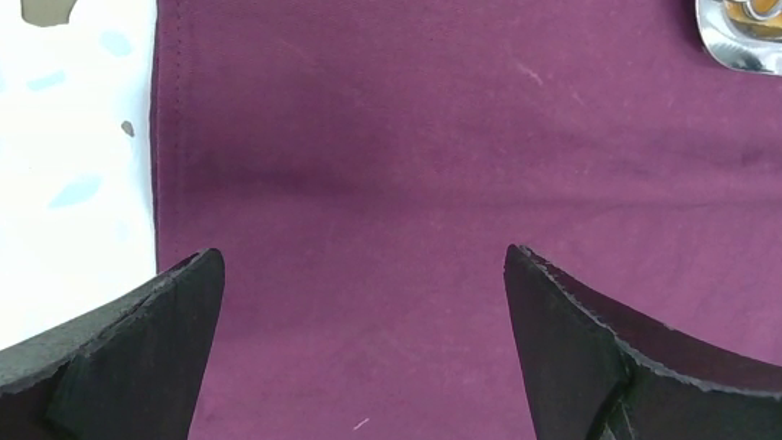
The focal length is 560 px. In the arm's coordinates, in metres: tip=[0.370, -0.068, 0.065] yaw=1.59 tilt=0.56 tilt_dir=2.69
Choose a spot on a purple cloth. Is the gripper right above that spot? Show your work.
Purple cloth: pixel (433, 61)
Going straight down, the gripper lands at: (332, 186)
Offset right in the picture ≈ 0.035 m
Offset up in the picture ≈ 0.041 m
Picture right, in the arm's axes = (cos(yaw), sin(yaw)) = (cos(1.59), sin(1.59)) = (-0.019, 1.000)
Picture up, in the arm's axes = (-sin(yaw), cos(yaw)) = (-1.000, -0.019)
Move = offset right × picture right + offset up × picture up = 0.035 × (-0.019, 1.000) + 0.041 × (-1.000, -0.019) = (-0.042, 0.034) m
Goal = tip + move = (0.370, -0.068) + (-0.042, 0.034) = (0.328, -0.034) m
Distance to move = √((-0.042)² + 0.034²) = 0.054 m
Lined up (within 0.02 m)? 0.054 ≥ 0.02, so no
